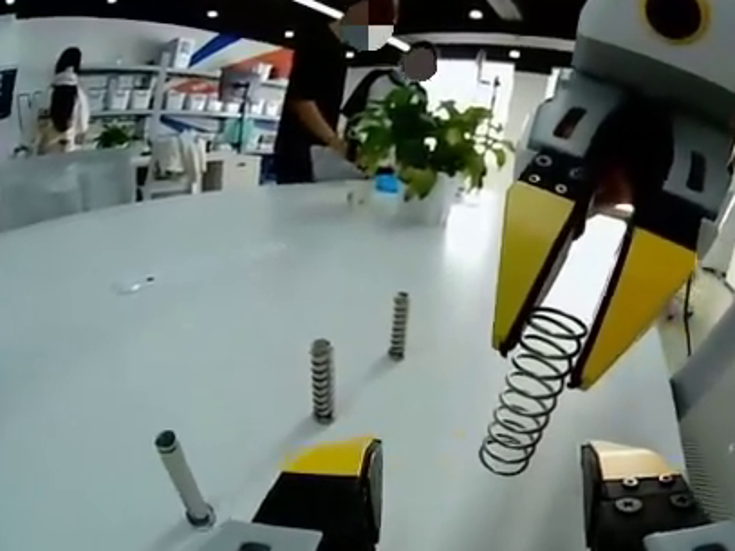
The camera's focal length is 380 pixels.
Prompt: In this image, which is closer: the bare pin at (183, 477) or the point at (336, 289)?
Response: The bare pin at (183, 477).

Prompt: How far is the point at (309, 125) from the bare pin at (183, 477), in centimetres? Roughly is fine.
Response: About 142 cm.

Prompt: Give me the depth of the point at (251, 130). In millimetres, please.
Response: About 4074 mm.

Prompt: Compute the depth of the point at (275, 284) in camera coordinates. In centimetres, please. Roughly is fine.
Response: About 47 cm.

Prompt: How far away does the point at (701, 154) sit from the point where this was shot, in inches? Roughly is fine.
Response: About 4 in.

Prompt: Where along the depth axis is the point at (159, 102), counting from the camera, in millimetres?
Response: About 3749 mm.

